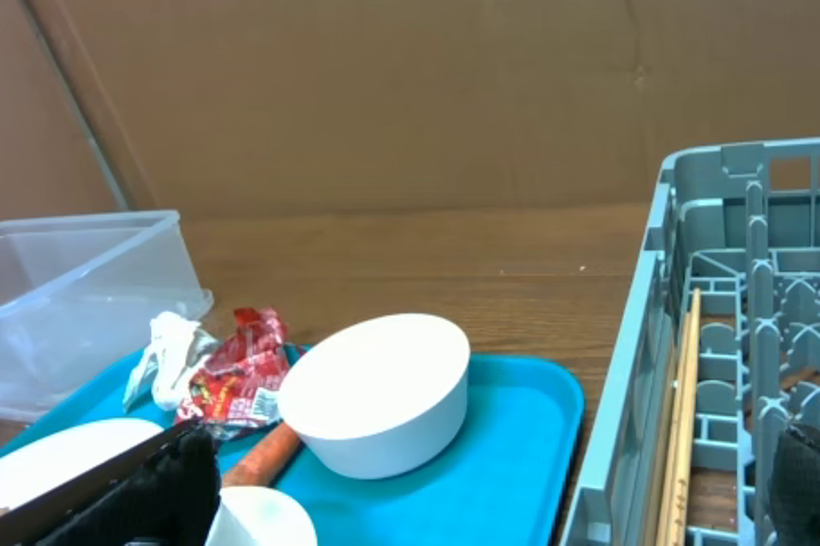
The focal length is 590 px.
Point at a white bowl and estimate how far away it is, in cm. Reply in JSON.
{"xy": [372, 397], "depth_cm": 39.1}
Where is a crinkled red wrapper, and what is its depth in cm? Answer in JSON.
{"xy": [235, 386], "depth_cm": 41.7}
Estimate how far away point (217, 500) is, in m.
0.097
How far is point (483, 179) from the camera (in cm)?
68.8
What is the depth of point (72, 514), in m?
0.065
